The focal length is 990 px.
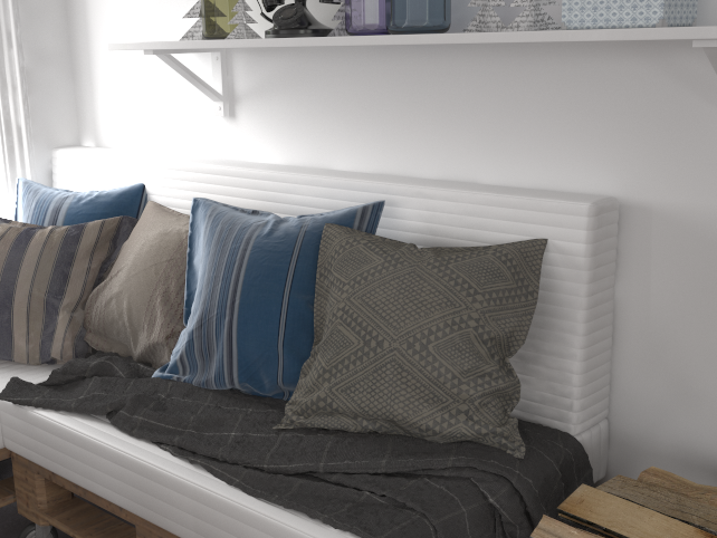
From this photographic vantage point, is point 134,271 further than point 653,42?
Yes

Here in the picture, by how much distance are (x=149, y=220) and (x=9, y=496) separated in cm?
80

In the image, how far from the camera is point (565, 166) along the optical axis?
2145mm

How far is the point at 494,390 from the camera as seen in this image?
1.90 meters

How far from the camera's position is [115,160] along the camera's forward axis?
10.00 ft

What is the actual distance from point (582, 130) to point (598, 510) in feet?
2.63

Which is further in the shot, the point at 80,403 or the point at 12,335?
the point at 12,335

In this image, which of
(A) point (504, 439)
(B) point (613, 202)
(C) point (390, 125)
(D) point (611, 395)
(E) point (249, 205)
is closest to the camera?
(A) point (504, 439)

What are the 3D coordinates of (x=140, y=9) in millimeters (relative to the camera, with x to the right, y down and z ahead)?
(-664, -788, 3022)

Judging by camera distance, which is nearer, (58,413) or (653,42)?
(653,42)

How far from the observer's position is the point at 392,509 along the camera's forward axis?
1749 mm

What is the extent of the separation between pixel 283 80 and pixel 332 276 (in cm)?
76

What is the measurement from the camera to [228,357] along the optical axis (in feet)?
7.24

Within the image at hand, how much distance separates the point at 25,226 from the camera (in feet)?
9.23

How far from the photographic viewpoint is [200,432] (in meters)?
2.08

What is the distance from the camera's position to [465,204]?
2.19m

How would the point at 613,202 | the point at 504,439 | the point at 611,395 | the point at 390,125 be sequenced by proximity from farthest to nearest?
the point at 390,125
the point at 611,395
the point at 613,202
the point at 504,439

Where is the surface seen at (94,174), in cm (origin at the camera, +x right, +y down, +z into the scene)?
(-84, -30, 313)

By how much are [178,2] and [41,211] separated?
2.43ft

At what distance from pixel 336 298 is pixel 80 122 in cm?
166

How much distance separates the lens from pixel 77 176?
320 centimetres

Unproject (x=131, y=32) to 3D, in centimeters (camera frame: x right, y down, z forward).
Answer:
(-70, -73, 307)

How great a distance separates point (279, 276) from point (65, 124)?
1488 mm
